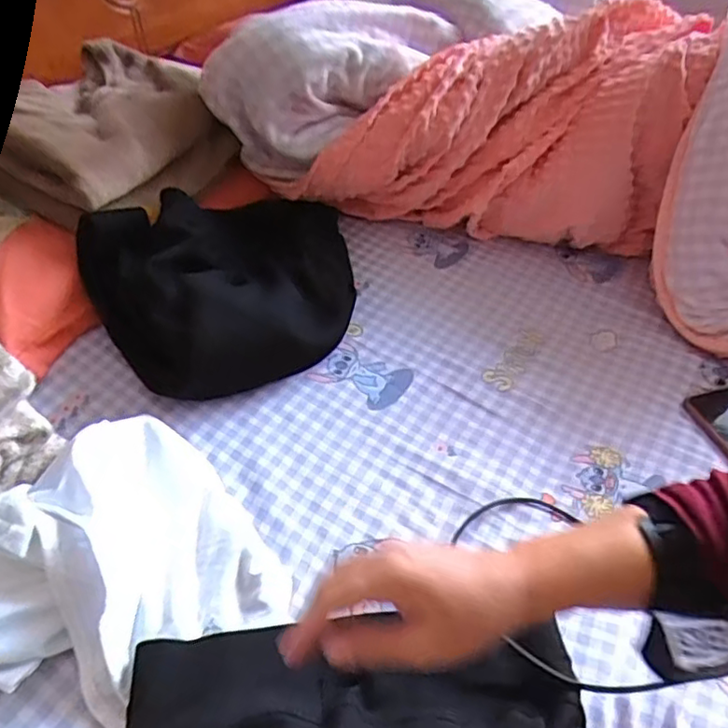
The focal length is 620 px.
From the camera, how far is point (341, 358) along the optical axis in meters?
0.779

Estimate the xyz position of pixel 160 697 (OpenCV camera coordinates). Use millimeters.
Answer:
(-146, 238, 443)

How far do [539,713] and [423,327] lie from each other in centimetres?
48.7

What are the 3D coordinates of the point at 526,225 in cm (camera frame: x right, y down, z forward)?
(25.3, -21.5, 96.3)

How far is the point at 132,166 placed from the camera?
2.662 ft

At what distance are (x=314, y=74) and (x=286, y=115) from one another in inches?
2.65

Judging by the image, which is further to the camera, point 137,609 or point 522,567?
point 137,609

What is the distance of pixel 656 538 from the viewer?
36.5 cm

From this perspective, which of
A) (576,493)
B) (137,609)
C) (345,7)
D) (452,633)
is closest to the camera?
(452,633)

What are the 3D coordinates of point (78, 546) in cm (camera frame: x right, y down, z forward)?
(-22.2, 14.2, 48.4)

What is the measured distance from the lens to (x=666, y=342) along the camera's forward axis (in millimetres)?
847

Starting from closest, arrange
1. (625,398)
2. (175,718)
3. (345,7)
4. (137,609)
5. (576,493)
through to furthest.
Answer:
(175,718) → (137,609) → (576,493) → (625,398) → (345,7)

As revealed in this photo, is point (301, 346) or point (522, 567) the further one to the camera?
point (301, 346)

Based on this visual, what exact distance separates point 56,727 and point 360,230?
755 mm

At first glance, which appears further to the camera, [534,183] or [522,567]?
[534,183]

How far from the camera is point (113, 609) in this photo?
500 millimetres

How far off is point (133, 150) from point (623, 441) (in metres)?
0.717

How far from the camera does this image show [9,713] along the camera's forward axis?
18.21 inches

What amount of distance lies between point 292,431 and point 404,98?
0.531 metres

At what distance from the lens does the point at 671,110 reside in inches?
34.20

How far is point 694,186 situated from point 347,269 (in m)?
0.466

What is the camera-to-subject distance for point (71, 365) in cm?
73.5

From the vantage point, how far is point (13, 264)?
0.727 metres
